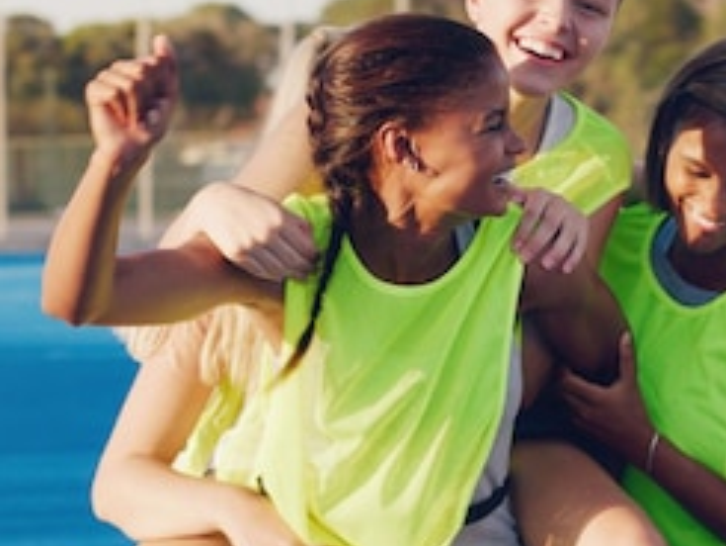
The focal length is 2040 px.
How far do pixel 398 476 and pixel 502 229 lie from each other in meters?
0.34

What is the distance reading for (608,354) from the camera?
271 cm

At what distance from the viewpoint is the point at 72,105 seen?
3709 cm

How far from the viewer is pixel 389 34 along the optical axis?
2479mm

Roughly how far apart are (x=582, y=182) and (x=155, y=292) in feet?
2.47

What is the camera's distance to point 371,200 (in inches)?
100.0

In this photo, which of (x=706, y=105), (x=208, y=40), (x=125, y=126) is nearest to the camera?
(x=125, y=126)

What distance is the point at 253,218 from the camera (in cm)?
241

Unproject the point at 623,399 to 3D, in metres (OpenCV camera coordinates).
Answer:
(0.34, 0.16, 2.65)

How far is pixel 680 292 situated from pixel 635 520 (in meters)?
0.43

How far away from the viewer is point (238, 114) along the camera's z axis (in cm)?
3939

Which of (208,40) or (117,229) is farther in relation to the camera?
(208,40)

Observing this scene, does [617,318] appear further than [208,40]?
No

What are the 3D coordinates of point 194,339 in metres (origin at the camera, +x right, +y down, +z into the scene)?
(-0.22, 0.09, 2.66)

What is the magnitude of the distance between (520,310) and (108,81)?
666 millimetres

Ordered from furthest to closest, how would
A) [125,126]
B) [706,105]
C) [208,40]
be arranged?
[208,40], [706,105], [125,126]

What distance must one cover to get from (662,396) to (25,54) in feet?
112

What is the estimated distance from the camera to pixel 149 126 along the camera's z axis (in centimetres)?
231

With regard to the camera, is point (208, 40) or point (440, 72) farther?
point (208, 40)

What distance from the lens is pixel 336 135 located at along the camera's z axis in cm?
252

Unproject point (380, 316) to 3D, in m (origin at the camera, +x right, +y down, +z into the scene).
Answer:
(0.02, 0.05, 2.49)

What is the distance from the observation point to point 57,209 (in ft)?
113

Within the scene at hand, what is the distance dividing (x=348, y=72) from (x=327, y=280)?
0.84ft
